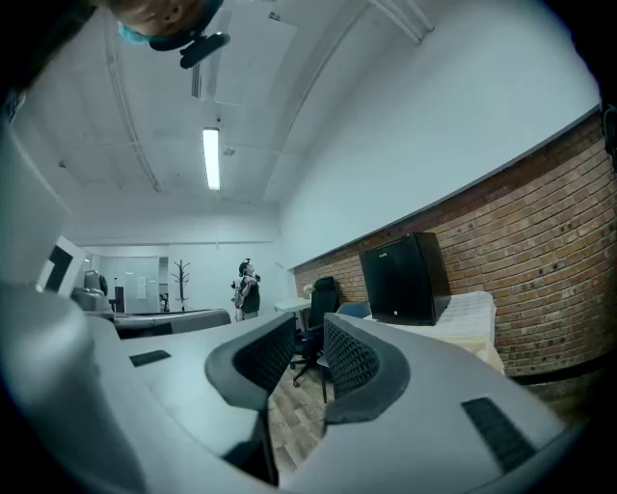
(1) Of the two, the point at 248,248 and the point at 346,233, which is closest to the camera?
a: the point at 248,248
b: the point at 346,233
Solution: b
(2) Could you check which is nearer to the camera, the point at 355,114 or the point at 312,260?
a: the point at 355,114
b: the point at 312,260
Solution: a
(3) Find the depth of the point at 205,228.
a: 2.79m
b: 5.56m
Solution: a
